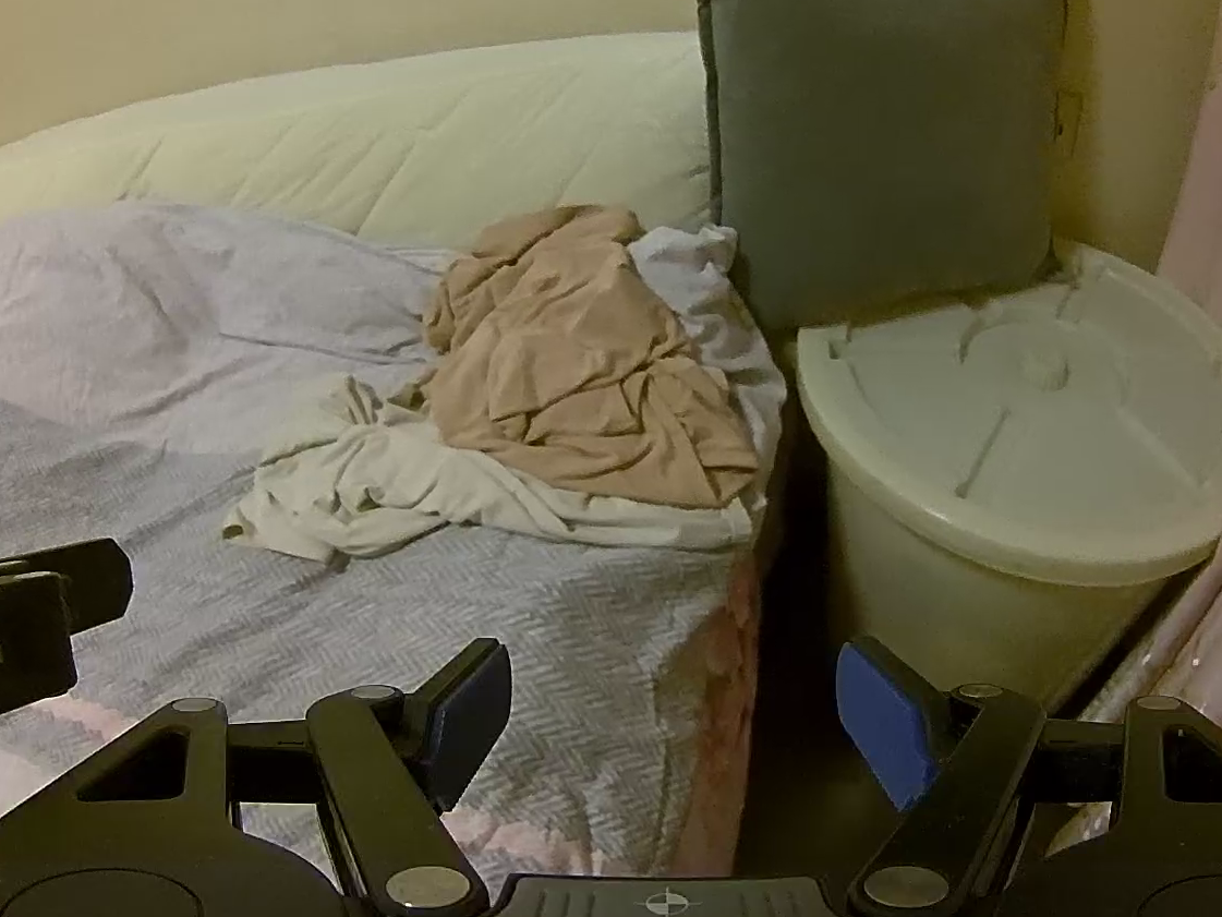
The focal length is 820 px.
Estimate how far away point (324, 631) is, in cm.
56.1
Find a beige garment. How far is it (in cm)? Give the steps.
Pixel: (568, 374)
Edges: (455, 446), (680, 326)
Size in pixels = √((680 - 455)² + (446 - 326)²) = 255 px
Real size ≈ 20.6 cm
Depth = focal length × real size / size in pixels = 820 × 20.6 / 255 = 66.2 cm
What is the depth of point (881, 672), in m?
0.108
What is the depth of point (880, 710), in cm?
10.4
